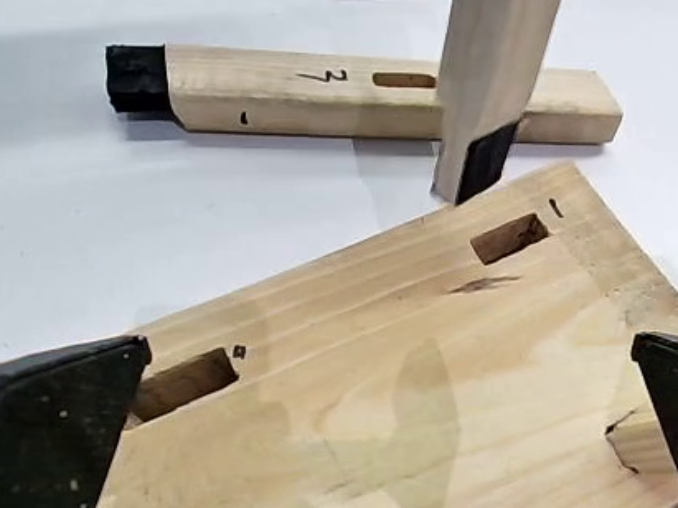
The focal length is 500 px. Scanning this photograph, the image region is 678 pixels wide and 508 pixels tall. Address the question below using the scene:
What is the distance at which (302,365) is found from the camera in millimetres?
164

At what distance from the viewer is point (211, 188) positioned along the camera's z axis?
228 mm

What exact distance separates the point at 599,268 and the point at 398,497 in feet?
0.395

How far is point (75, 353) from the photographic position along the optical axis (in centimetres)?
8.2

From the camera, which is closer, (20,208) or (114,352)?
(114,352)

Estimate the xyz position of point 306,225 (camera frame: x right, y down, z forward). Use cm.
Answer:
(-1.4, -1.2, 22.2)

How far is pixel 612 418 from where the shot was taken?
0.518 feet

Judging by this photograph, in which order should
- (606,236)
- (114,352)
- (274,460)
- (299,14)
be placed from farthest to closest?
(299,14) > (606,236) > (274,460) > (114,352)

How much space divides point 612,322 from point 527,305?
0.033m

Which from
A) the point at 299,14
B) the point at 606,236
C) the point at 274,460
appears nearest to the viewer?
the point at 274,460

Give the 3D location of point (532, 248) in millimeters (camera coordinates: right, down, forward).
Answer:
(77, -2, 196)

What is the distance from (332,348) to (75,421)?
9.8cm

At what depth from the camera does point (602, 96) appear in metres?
0.252

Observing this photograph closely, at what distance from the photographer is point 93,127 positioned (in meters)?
0.240

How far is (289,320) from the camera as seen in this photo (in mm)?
173

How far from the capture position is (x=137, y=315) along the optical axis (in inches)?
7.65

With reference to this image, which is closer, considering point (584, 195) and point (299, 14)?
point (584, 195)

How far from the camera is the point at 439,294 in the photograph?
0.595ft

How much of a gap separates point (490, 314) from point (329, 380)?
0.211ft

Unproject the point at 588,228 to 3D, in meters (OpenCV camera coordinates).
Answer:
(0.103, -0.011, 0.203)

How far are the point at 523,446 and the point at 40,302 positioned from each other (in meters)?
0.181

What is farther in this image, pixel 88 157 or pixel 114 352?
pixel 88 157

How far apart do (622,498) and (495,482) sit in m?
0.042
